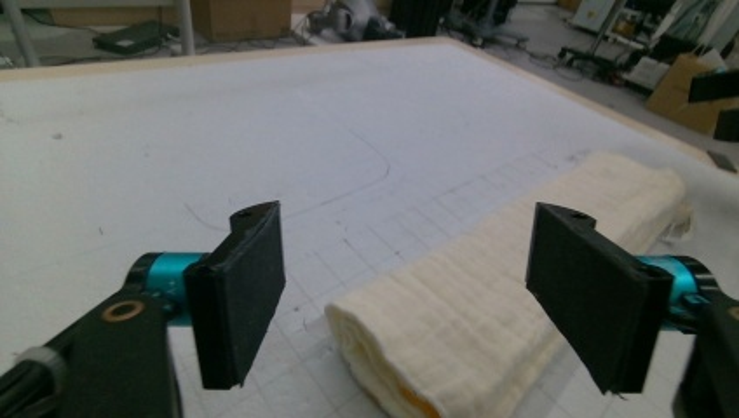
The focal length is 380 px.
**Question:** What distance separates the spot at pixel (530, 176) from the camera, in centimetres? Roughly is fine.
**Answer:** 32

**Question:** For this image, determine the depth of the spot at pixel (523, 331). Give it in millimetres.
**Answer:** 162

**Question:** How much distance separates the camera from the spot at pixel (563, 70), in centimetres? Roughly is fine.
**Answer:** 299

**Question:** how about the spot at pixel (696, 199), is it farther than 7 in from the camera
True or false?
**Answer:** true

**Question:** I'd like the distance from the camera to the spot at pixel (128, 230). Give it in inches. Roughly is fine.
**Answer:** 8

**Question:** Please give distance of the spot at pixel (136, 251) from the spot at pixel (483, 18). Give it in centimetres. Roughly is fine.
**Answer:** 374

